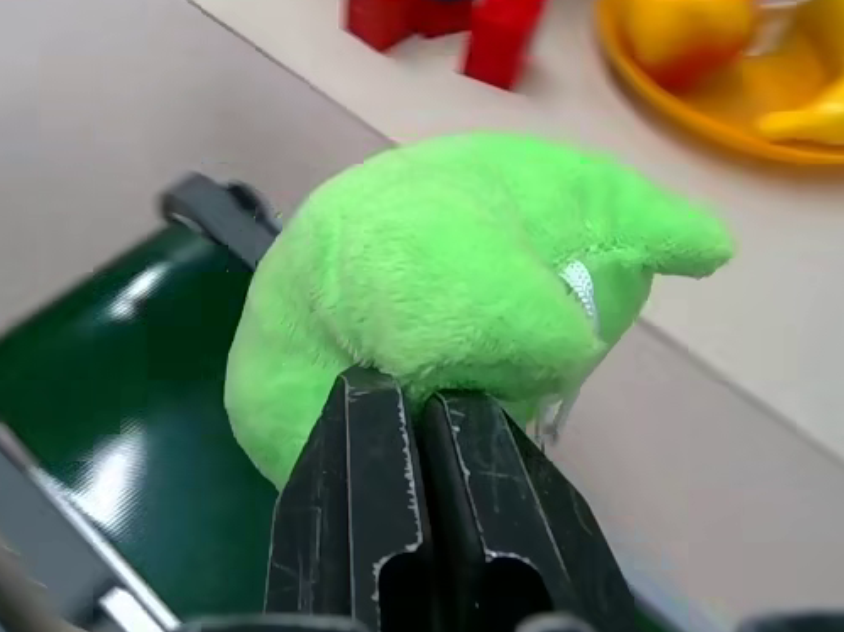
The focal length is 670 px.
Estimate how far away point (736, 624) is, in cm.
22.7
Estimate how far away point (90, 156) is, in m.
0.310
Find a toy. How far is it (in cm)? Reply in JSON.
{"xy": [508, 14], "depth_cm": 33.3}
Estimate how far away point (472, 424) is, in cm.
7.8
